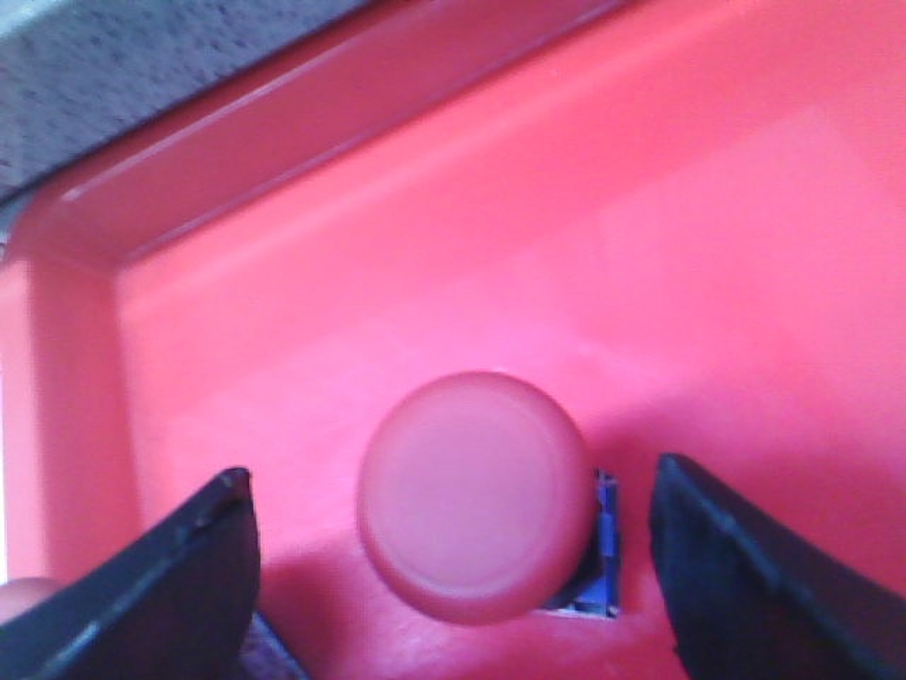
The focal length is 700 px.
**Estimate how far from the lens the red button at [476, 485] is. In cm, please. Format: JSON**
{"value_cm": 10.8}

**Quick check: width of the red button at [476, 485] (cm)? Format: JSON**
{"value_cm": 3.7}

